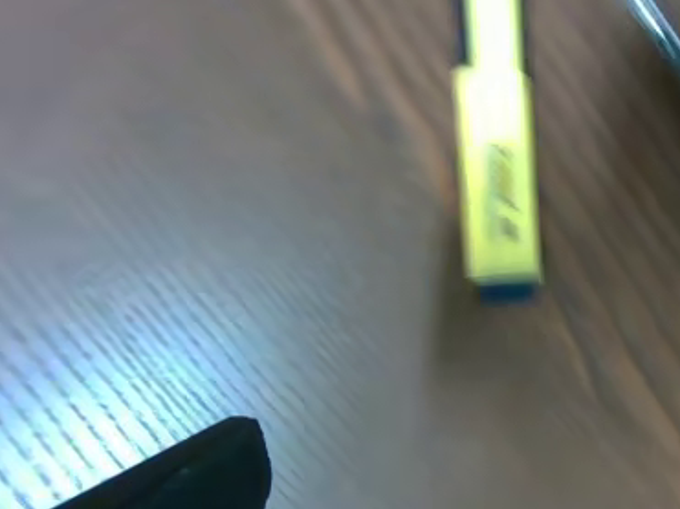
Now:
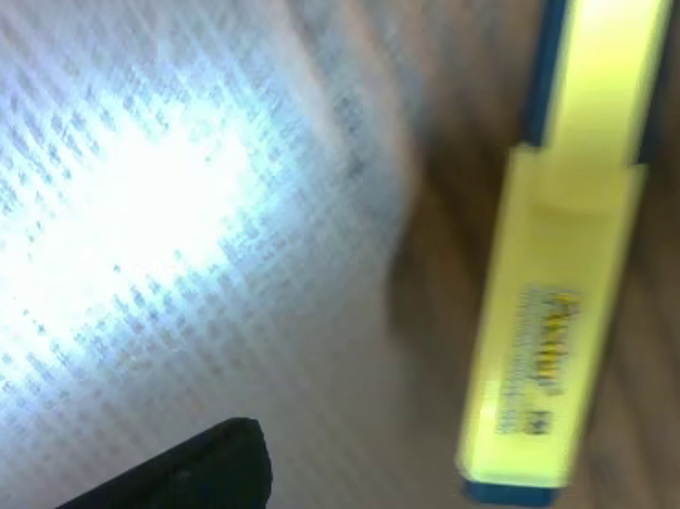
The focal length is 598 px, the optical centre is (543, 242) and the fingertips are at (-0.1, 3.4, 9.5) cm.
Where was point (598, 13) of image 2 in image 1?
out of view
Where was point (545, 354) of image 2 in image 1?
[501, 183]
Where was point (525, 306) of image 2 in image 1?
[483, 157]
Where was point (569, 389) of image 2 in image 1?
[522, 207]
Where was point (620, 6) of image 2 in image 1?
out of view
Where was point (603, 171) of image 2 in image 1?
[506, 72]
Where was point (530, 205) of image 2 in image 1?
[472, 96]
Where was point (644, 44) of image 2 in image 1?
[509, 7]
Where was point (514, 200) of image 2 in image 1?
[461, 95]
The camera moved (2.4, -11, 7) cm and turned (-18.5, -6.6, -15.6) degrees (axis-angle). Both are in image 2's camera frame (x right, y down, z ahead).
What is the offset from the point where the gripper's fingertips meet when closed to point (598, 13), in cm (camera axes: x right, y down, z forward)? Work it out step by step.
Match in image 1: out of view, so can't triangulate
Depth by eye ≈ 10.5 cm
Right of the camera = (x - centre x) * depth / focal length = (598 - 543) * 10.5 / 598 = 1.0 cm
Down from the camera = (y - centre y) * depth / focal length = (13 - 242) * 10.5 / 598 = -4.0 cm
From the fingertips = (right, down, depth) - fingertips = (1.0, -4.0, 10.5) - (-0.1, 3.4, 9.5) = (1.1, -7.4, 1.0) cm
Would the fingertips close on that exact spot? no
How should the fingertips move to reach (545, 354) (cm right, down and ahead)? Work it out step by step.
Match in image 1: (501, 183)
Lens distortion: small
Corrected for the turn = (501, 183) rotated by (18.5, 6.6, 15.6) degrees = (616, -24)
Shift in y = -24 - 354 = -378 px
Pixels from centre = -24 - 242 = -266 px
Depth = (focal length * move down - pixels from centre * move ahead) / shift = (598 * (-11) - (-266) * 7) / (-378) = (-6578 - (-1862)) / (-378) = -4716 / (-378) = 12.5 cm
Right of the camera = (x - centre x) * depth / focal length = (545 - 543) * 12.5 / 598 = 0.0 cm
Down from the camera = (y - centre y) * depth / focal length = (354 - 242) * 12.5 / 598 = 2.3 cm
From the fingertips = (right, down, depth) - fingertips = (0.0, 2.3, 12.5) - (-0.1, 3.4, 9.5) = (0.1, -1.1, 3.0) cm
Would the fingertips close on that exact spot? no
